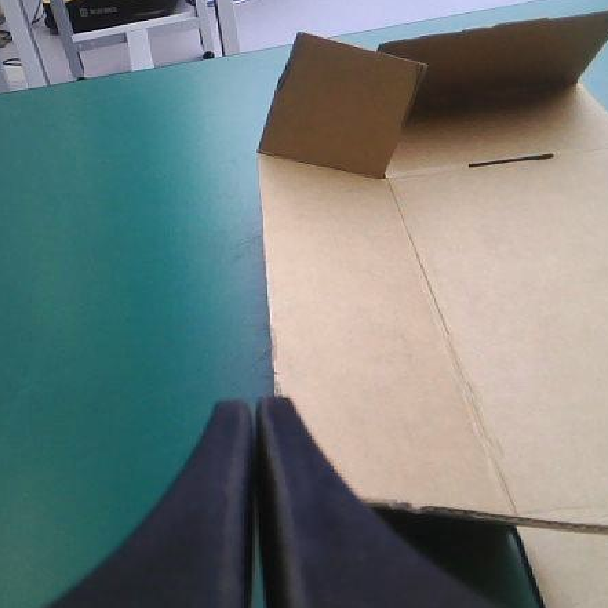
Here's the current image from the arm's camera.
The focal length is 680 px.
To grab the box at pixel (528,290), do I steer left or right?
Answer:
right
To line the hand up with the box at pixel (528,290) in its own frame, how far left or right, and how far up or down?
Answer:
right 6.2 inches, then down 3.0 inches
